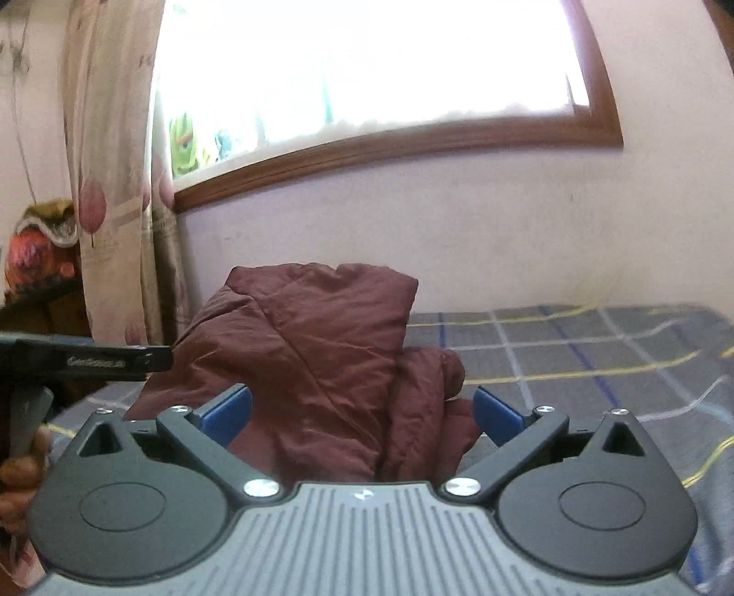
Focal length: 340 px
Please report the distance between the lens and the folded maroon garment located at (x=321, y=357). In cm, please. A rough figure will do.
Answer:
23 cm
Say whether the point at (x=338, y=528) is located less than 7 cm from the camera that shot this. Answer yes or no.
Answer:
yes
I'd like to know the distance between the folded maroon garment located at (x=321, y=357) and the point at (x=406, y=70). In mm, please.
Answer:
737 mm
